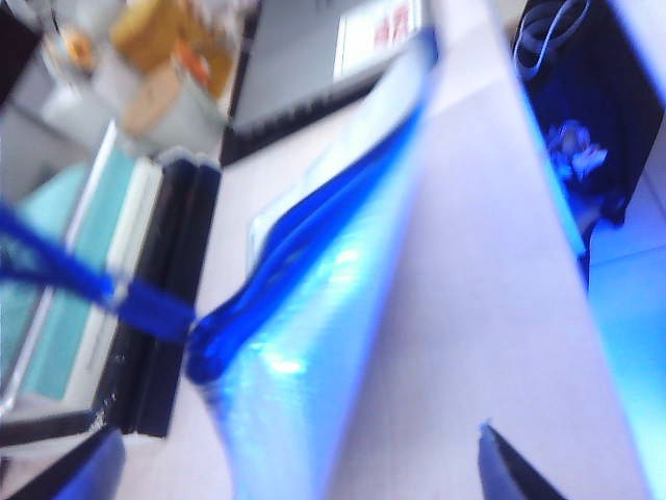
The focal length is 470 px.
Question: Distance of the surface at (226, 19) from the lens? Measure in cm. Just the number.
Answer: 65.0

Question: Determine the distance from the surface at (279, 46) to the surface at (404, 343). Measure in cm. Just the number.
Answer: 40.1

Question: Need depth of the surface at (279, 46) from the camera. Measure in cm. Just the number.
Answer: 54.7

Question: For my depth test, please say which of the surface at (69, 473) and the surface at (29, 45) is the farther object.
Answer: surface at (29, 45)

